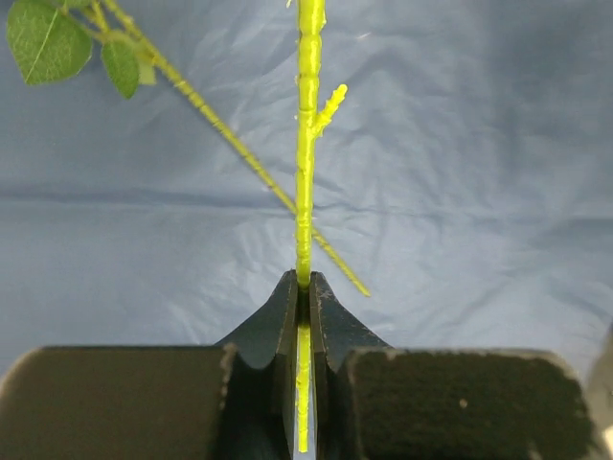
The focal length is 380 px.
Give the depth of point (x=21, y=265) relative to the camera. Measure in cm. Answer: 24.8cm
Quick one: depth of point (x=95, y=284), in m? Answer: 0.261m
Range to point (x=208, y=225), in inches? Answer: 10.4in
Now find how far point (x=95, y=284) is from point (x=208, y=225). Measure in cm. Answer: 8.9cm
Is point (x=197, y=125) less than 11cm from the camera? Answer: no
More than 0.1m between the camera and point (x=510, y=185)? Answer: yes
